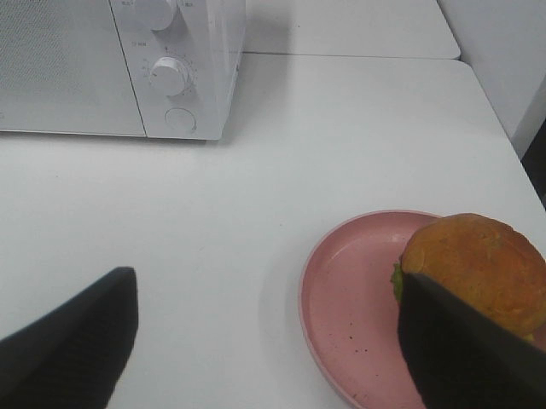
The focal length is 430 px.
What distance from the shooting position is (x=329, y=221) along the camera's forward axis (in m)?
0.45

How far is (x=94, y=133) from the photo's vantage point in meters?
0.53

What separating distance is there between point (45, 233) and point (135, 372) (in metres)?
0.19

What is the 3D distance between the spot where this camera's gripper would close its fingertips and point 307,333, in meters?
0.23

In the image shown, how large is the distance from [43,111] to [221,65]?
0.22 metres

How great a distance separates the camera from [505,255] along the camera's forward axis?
0.955 feet

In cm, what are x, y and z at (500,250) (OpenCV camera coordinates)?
(15.5, 4.2, 29.3)

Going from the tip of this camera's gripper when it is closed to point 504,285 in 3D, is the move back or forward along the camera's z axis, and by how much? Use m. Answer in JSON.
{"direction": "forward", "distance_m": 0.163}

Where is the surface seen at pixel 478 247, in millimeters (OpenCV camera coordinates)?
(143, 41, 300)

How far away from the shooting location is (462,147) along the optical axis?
21.21 inches

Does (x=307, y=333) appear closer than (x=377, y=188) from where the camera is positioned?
Yes

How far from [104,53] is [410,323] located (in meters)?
0.43

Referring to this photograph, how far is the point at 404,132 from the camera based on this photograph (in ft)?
1.83

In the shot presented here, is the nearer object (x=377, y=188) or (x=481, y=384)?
(x=481, y=384)

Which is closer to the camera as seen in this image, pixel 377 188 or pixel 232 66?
pixel 377 188

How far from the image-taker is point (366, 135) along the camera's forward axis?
555 millimetres

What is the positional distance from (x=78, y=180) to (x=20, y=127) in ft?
0.36

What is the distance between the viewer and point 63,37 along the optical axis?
0.44m

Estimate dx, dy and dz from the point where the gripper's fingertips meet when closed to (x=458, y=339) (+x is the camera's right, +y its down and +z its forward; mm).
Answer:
(39, 1, -29)

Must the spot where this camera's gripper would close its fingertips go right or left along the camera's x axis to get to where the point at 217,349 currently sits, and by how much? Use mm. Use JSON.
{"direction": "left", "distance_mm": 46}

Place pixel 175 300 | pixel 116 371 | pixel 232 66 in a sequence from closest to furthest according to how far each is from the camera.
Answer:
pixel 116 371 → pixel 175 300 → pixel 232 66

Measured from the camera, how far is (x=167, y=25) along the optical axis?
40.5 cm

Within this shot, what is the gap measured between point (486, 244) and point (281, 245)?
19.3cm

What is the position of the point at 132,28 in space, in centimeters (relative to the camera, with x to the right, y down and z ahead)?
(-13.9, -15.9, 42.7)

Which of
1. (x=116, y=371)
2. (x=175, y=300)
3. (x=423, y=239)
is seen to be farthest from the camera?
(x=175, y=300)

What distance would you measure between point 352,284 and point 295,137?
0.23 metres

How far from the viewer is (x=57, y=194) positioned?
1.570 ft
